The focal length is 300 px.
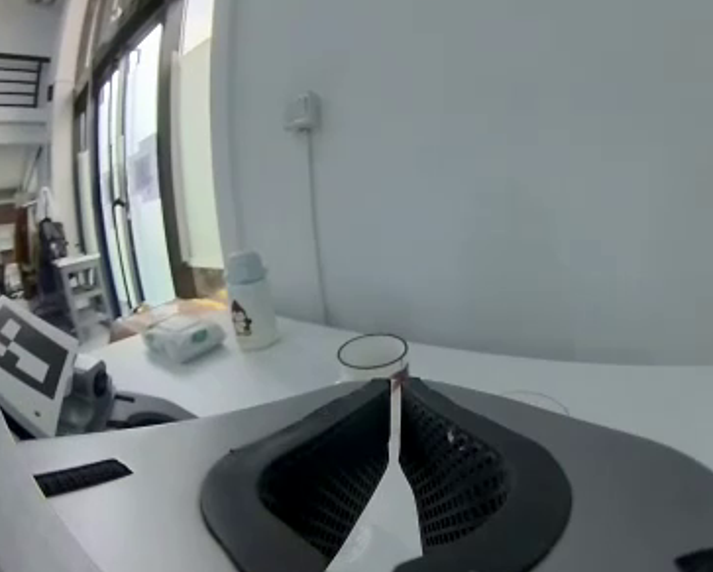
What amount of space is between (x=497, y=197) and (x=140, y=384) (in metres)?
0.728

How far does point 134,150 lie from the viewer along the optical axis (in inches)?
74.00

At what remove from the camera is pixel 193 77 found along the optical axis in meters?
1.350

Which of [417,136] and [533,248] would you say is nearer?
[533,248]

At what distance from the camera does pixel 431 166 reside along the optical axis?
536 millimetres

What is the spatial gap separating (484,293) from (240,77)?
891mm

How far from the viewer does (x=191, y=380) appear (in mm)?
486

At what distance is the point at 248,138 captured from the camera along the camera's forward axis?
768 mm

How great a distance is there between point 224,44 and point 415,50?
64.4cm

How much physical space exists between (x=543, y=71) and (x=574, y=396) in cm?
52.6

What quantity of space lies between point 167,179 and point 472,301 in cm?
189.1

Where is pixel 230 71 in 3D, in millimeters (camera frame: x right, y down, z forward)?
(-405, -634, 736)

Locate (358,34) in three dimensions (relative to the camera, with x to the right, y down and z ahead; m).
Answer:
(-0.009, -0.557, 0.521)

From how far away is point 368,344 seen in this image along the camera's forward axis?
358 mm

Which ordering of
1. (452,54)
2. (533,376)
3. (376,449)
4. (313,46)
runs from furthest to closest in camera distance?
(313,46), (452,54), (533,376), (376,449)

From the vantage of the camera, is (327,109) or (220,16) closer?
(327,109)

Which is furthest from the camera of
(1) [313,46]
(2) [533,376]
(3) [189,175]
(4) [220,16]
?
(3) [189,175]

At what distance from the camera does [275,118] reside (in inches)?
27.62

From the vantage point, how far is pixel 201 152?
143.1 cm

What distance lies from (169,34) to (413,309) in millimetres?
2235

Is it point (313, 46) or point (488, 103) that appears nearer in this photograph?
point (488, 103)

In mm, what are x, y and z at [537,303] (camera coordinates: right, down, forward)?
(338, 42, 504)

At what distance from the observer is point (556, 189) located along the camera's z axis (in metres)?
0.429
